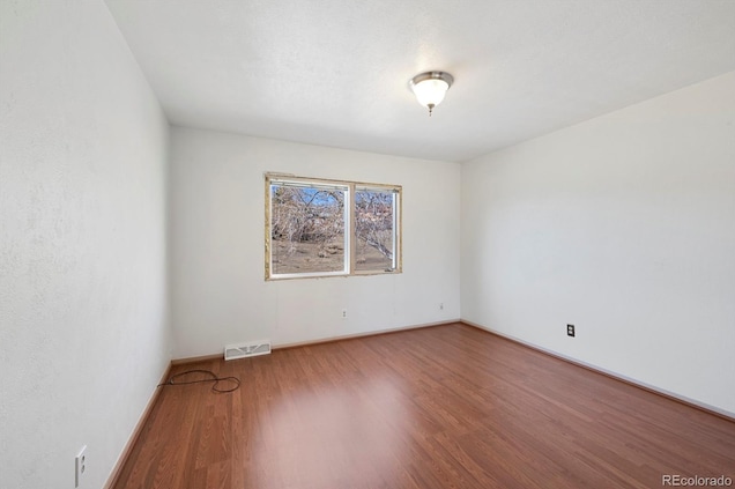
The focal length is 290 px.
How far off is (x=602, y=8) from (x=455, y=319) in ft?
13.1

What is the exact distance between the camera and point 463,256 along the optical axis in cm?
459

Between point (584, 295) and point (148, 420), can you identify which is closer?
point (148, 420)

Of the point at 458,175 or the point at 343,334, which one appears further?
the point at 458,175

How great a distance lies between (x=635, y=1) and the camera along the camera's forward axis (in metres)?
1.46

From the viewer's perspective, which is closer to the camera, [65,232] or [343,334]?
[65,232]

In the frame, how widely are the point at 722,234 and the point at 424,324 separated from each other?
3128 mm

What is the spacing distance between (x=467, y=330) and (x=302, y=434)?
3.00 m

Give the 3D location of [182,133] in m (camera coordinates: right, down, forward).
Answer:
(-1.96, -1.17, 3.08)

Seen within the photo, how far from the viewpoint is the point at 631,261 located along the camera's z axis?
2.64m

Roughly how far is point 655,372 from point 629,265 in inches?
36.5

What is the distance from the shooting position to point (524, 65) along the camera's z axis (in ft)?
6.49

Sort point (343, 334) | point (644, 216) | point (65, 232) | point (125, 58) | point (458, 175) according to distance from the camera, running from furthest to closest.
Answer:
point (458, 175) → point (343, 334) → point (644, 216) → point (125, 58) → point (65, 232)

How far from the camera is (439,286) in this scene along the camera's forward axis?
177 inches

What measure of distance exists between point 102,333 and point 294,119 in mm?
2267

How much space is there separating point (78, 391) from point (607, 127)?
422 centimetres

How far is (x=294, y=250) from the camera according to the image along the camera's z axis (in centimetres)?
365

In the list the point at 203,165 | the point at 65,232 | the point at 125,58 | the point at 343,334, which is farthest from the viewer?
the point at 343,334

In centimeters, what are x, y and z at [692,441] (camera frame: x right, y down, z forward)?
(212, 128, 190)

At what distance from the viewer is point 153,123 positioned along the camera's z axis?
2.36 m

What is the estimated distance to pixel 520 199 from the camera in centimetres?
368

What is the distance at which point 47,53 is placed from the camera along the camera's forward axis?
104 cm

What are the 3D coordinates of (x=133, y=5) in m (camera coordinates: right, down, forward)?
(-1.18, -1.21, 1.47)
